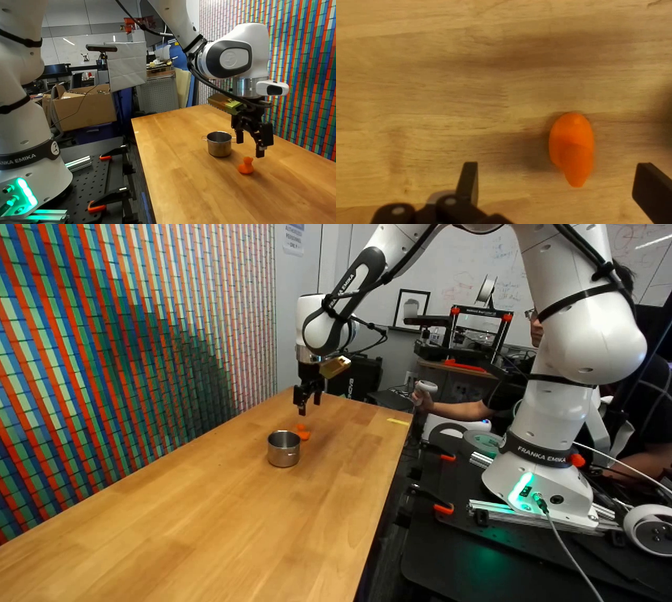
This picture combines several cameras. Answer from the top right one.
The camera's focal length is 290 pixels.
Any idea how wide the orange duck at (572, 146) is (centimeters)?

Roughly 3.6 cm

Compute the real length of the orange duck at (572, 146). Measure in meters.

Roughly 0.059 m

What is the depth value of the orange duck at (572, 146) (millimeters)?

Roughly 218 mm

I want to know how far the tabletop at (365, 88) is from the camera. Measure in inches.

Roughly 9.8 in

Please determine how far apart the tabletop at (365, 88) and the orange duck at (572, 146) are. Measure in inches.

Roughly 7.0 in

